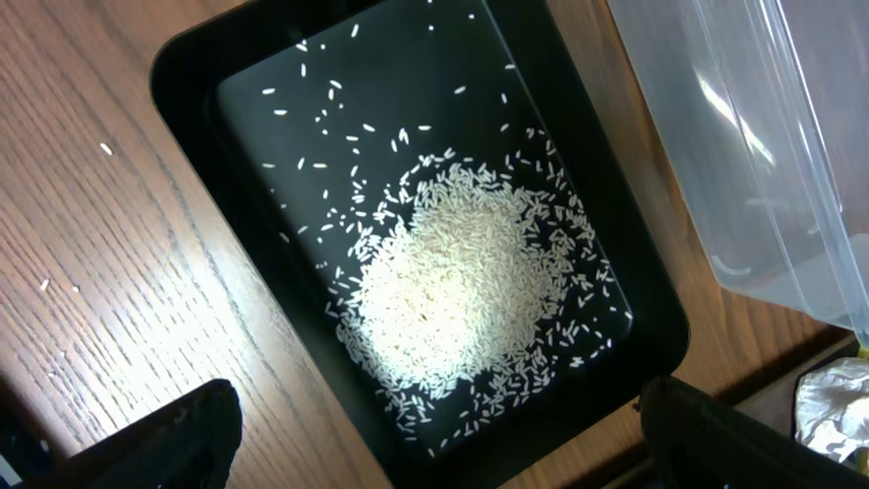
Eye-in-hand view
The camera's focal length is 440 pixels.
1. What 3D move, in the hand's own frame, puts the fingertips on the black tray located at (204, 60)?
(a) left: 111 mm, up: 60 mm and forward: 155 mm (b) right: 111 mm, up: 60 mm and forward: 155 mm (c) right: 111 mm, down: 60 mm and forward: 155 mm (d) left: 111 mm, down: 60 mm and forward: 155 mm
(a)
